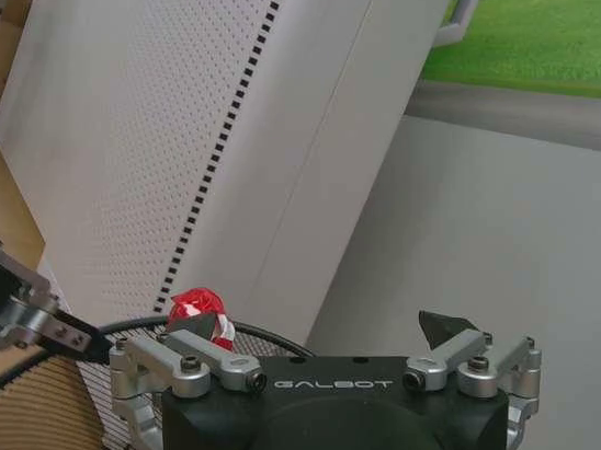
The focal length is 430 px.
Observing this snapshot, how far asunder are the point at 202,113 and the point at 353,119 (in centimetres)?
21.6

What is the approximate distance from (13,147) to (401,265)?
152.8cm

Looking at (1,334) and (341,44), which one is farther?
(341,44)

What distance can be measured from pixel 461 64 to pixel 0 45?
2255 mm

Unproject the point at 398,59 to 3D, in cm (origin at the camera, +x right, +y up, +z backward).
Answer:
(14.8, 25.0, -64.5)

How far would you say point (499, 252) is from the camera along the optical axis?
0.79 metres

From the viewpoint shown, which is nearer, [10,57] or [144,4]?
[144,4]

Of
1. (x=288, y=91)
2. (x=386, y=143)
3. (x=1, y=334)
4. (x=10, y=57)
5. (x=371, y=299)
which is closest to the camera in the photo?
(x=1, y=334)

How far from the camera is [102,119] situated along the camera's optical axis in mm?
843

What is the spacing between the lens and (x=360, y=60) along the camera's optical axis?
1.953 feet

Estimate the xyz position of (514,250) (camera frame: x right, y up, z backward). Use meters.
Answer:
(0.385, -0.046, -0.770)

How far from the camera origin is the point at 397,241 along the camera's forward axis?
0.95m

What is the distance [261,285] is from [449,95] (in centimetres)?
60.7

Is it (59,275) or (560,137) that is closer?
(560,137)

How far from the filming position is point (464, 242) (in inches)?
33.04

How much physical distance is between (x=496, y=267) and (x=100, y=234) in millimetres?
704

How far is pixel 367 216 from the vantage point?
101.6cm

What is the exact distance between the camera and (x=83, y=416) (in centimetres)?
66.5

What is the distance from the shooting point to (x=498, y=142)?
82.9cm

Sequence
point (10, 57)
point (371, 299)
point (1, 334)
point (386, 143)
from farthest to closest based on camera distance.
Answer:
point (10, 57) > point (371, 299) > point (386, 143) > point (1, 334)

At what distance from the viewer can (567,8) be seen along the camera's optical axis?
0.79 metres

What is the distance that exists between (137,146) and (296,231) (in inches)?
11.71

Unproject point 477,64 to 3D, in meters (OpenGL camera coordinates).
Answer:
(0.370, 0.337, -0.892)
